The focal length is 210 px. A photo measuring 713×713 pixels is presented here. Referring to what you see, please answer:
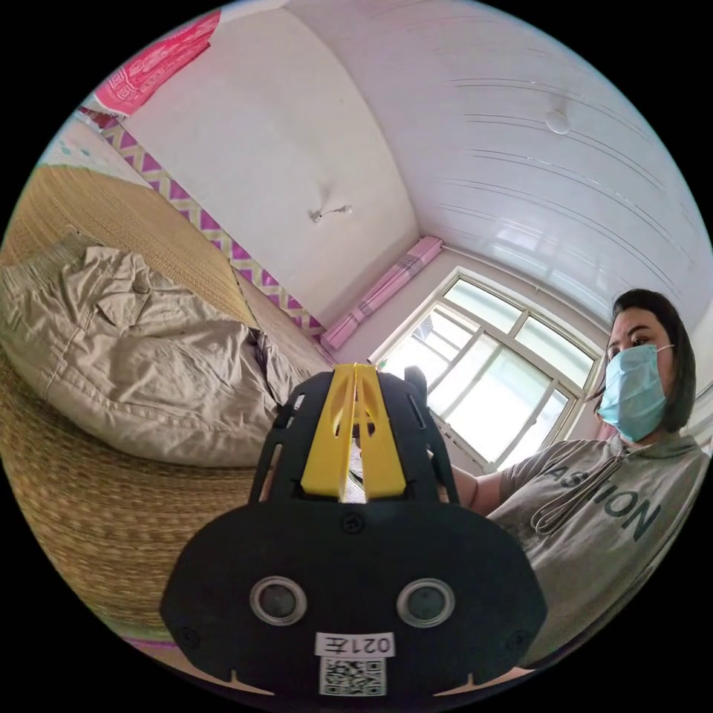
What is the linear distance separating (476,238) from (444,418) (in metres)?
2.401

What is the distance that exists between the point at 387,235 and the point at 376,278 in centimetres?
66.0

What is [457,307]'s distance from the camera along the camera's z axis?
2551 millimetres

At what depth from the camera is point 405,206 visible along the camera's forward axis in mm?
2529

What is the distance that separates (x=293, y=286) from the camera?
2362 mm

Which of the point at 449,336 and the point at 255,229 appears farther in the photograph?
the point at 449,336

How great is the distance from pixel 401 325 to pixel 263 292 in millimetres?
1739

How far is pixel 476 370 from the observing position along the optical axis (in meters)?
2.185

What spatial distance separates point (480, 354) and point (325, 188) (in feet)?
8.538

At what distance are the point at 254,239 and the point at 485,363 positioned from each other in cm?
286.5

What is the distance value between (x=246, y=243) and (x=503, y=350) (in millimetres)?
3071

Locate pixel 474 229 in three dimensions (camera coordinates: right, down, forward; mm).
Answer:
(1511, -1758, 2188)

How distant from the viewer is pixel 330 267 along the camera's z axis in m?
2.495

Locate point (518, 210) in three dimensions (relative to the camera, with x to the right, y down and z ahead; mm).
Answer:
(1701, -1629, 1488)

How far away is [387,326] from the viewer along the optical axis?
271.0 cm

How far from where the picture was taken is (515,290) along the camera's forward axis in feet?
7.198

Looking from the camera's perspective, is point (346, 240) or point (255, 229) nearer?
point (255, 229)

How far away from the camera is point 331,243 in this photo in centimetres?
230.7

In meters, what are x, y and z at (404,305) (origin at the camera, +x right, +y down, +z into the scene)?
(0.605, -0.771, 2.747)

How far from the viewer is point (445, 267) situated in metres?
2.748
